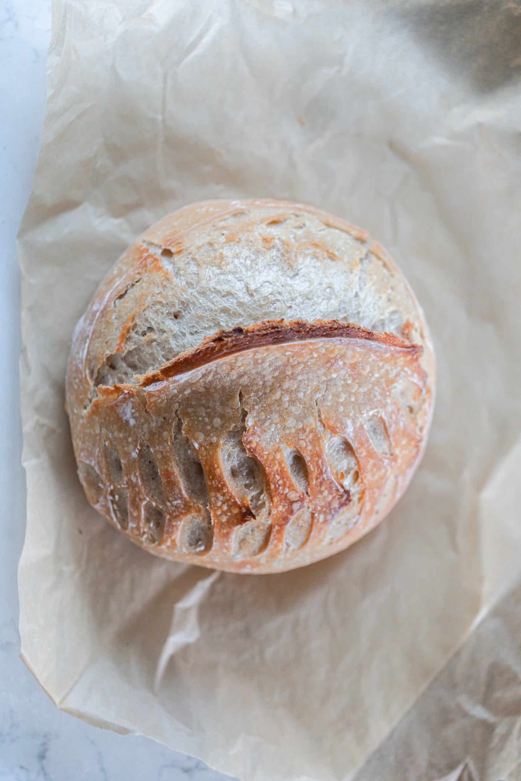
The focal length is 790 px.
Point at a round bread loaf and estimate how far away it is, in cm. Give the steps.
Pixel: (251, 387)
Opposite edges: (151, 550), (348, 225)
Size in the image = √((348 - 151)² + (550 - 225)²) = 380 px
True size ≈ 21.5 cm
Depth = focal length · true size / size in the image = 790 · 21.5 / 380 = 44.7 cm
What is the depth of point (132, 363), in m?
0.454
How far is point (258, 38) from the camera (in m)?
0.533
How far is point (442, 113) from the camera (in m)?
0.543
